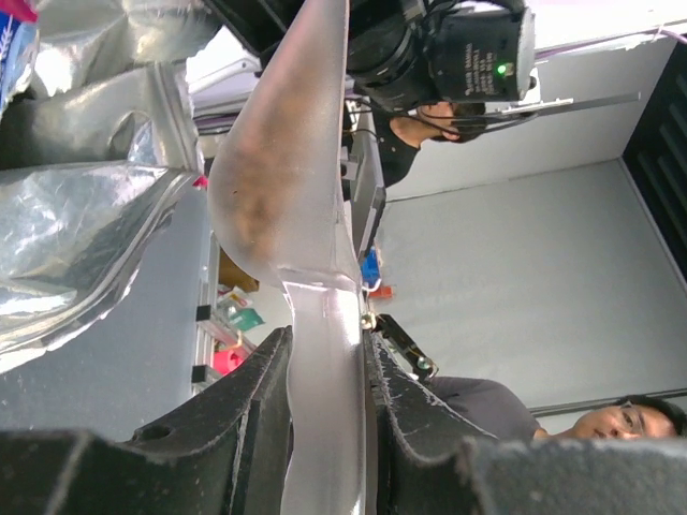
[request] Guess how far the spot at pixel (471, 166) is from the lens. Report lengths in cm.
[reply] 334.2 centimetres
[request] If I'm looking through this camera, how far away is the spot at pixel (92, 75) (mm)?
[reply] 235 millimetres
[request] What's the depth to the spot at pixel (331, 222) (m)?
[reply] 0.128 metres
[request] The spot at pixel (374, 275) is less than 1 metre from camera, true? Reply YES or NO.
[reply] NO
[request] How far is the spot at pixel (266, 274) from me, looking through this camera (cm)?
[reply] 13.1 centimetres
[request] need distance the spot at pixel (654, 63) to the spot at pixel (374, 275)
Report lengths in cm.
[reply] 206.0 centimetres
